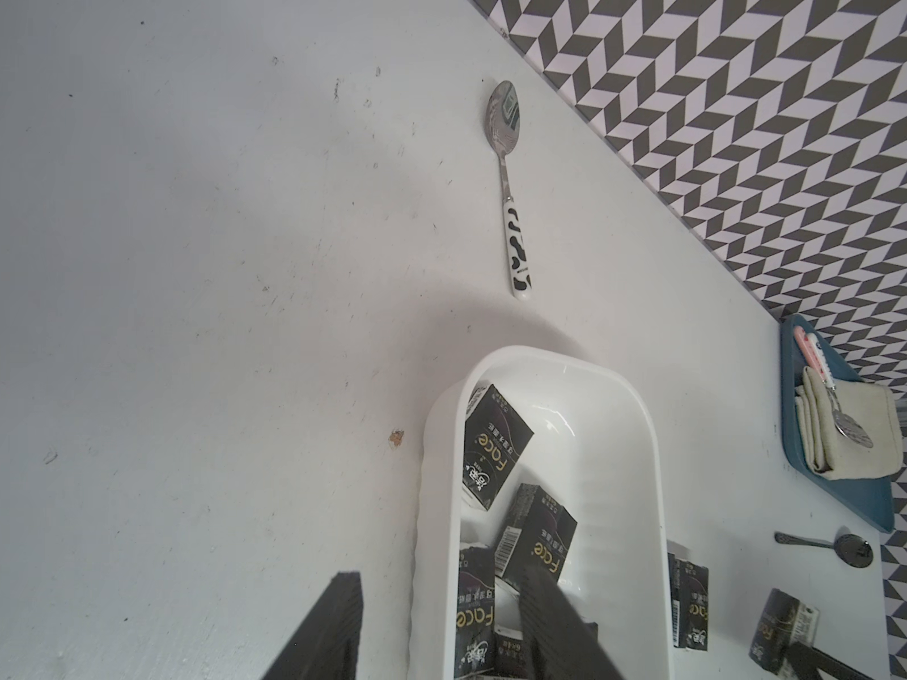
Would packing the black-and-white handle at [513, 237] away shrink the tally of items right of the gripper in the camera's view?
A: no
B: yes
B
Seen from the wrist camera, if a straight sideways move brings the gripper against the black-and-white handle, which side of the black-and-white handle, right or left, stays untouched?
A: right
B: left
A
